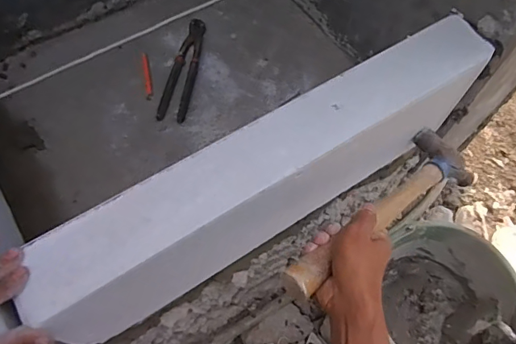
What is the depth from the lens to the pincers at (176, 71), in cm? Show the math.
Edges: (195, 18), (161, 120)
Actual size across the line of sight ≈ 19.4 cm
Apparent size = sqrt((195 - 161)^2 + (120 - 18)^2) = 108 px
Focal length ≈ 440 px
Depth = focal length * actual size / apparent size = 440 * 19.4 / 108 = 79.0 cm
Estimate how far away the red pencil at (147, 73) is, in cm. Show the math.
Edges: (145, 53), (150, 98)
Actual size across the line of sight ≈ 8.1 cm
Apparent size = sqrt((150 - 145)^2 + (98 - 53)^2) = 45 px
Depth = focal length * actual size / apparent size = 440 * 8.1 / 45 = 79.2 cm
